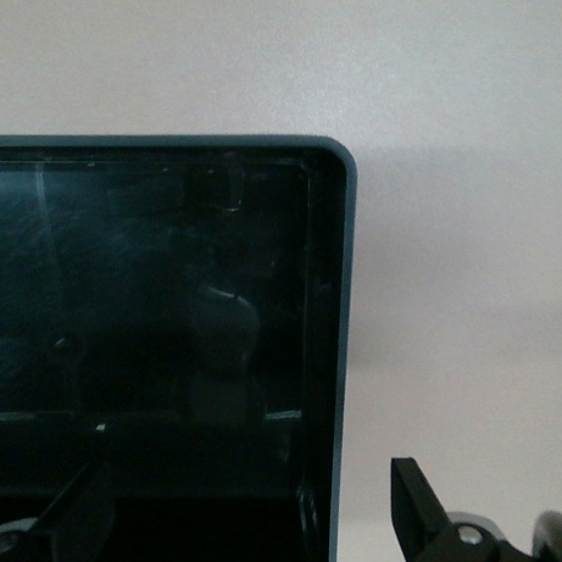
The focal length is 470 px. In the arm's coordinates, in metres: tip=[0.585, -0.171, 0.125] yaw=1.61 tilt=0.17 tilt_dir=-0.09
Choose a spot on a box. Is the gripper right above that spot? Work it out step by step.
Box: at (124, 301)
Where the gripper would land: (267, 334)
Offset right in the image ~ -0.084 m
Offset up in the image ~ 0.022 m
Image right, in the arm's axes = (cos(yaw), sin(yaw)) = (cos(1.61), sin(1.61)) = (-0.039, 0.999)
Image up, in the arm's axes = (-sin(yaw), cos(yaw)) = (-0.999, -0.039)
Move = offset right * image right + offset up * image up = -0.084 * (-0.039, 0.999) + 0.022 * (-0.999, -0.039) = (-0.019, -0.085) m
Goal = tip + move = (0.585, -0.171) + (-0.019, -0.085) = (0.566, -0.256) m
Length of the move = sqrt((-0.019)**2 + (-0.085)**2) = 0.087 m
Lined up (within 0.02 m)? 0.087 >= 0.02, so no
